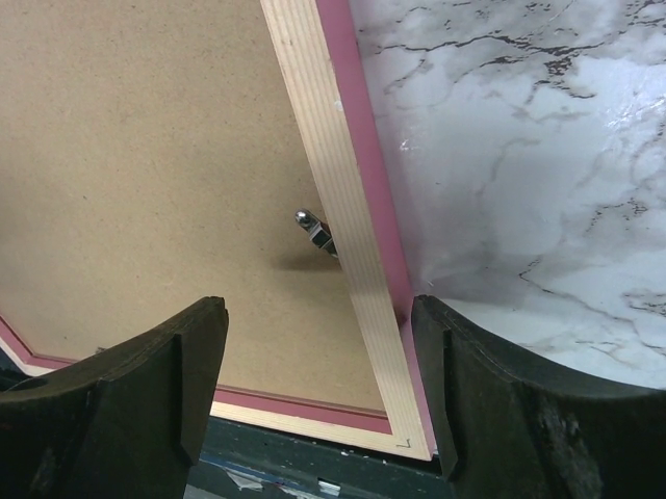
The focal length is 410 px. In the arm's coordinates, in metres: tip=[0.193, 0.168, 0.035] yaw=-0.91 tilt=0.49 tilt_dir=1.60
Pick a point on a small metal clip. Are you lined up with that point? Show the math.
Small metal clip: pixel (317, 229)
Spot straight below the gripper: (337, 279)
Error right in the picture: about -0.006 m
Error up in the picture: about 0.024 m
Picture right, in the arm's axes = (cos(yaw), sin(yaw)) = (cos(-0.91), sin(-0.91)) = (0.614, -0.790)
Picture up, in the arm's axes = (-sin(yaw), cos(yaw)) = (0.790, 0.614)
Move = error right * picture right + error up * picture up = -0.006 * (0.614, -0.790) + 0.024 * (0.790, 0.614) = (0.015, 0.019) m
Target = tip + move = (0.193, 0.168) + (0.015, 0.019) = (0.208, 0.187) m
Length of the move = sqrt(0.015^2 + 0.019^2) = 0.024 m
Lined up (within 0.02 m)? 0.024 >= 0.02, so no
